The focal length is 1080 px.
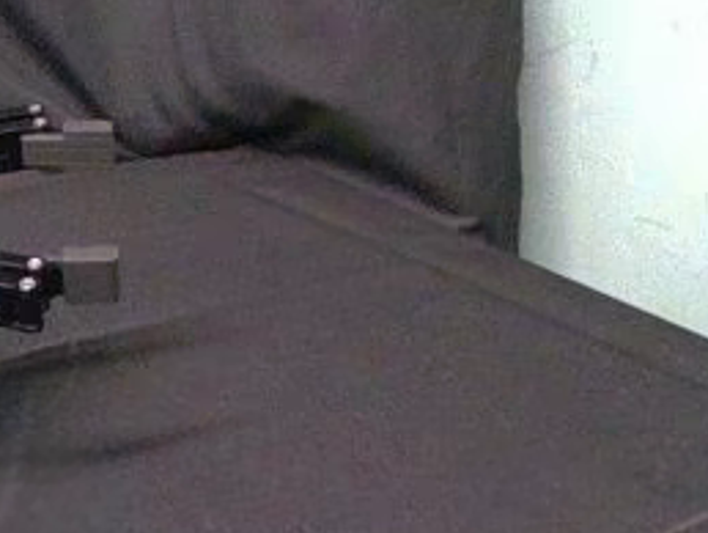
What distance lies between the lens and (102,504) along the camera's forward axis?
1.253 ft

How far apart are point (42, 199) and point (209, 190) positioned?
0.394 ft

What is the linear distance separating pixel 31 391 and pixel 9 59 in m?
0.383

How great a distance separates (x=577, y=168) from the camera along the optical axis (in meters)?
0.999

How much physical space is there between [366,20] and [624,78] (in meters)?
0.246

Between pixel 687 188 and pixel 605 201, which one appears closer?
pixel 687 188

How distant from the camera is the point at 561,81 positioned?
3.271 feet

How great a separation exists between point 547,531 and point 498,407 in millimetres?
89

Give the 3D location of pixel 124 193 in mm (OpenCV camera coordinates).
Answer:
(-164, -51, 772)

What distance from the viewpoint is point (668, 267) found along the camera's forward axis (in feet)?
3.023

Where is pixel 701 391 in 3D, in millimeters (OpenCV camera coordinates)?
(142, 52, 449)

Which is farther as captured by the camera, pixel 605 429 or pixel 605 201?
pixel 605 201

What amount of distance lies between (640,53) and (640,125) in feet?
0.185

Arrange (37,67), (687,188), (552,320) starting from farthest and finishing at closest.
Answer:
(687,188) → (37,67) → (552,320)

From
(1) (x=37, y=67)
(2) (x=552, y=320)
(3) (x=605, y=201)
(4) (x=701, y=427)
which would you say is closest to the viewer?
(4) (x=701, y=427)

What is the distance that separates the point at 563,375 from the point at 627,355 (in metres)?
0.034

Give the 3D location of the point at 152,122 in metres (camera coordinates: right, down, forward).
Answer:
(-0.155, -0.109, 0.839)

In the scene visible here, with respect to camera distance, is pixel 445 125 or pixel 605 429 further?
pixel 445 125

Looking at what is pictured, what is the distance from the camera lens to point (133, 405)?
17.98 inches

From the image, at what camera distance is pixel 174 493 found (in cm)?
38.9

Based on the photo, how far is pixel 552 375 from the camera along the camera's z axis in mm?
470

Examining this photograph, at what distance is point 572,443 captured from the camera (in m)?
0.412

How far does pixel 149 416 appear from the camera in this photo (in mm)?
448
